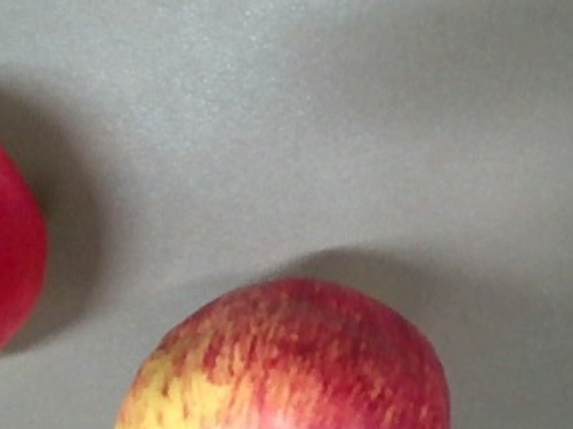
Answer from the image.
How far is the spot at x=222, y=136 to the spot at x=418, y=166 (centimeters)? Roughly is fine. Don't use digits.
Five centimetres
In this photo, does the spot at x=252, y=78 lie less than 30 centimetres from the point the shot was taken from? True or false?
True
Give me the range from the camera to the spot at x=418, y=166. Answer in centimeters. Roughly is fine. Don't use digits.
Nineteen centimetres
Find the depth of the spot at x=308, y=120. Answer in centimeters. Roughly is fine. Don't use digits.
Nineteen centimetres
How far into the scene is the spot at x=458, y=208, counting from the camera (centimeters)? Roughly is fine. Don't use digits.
Nineteen centimetres
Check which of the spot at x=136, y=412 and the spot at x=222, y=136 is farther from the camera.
The spot at x=222, y=136
